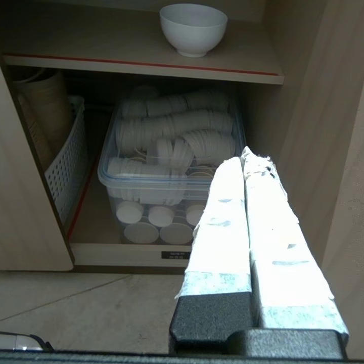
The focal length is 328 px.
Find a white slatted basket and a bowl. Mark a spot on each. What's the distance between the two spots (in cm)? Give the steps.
White slatted basket: pixel (68, 156), depth: about 74.3 cm
Bowl: pixel (193, 28), depth: about 51.6 cm
Difference across the image: about 35.3 cm
Depth difference = 74.3 - 51.6 = 22.7 cm
Total distance = sqrt(difference across the image^2 + depth difference^2) = sqrt(35.3^2 + 22.7^2) = 42.0 cm
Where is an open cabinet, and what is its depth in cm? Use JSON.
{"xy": [134, 45], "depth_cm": 58.3}
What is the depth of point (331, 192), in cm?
38.8
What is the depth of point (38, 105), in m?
0.701
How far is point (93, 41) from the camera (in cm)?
58.2
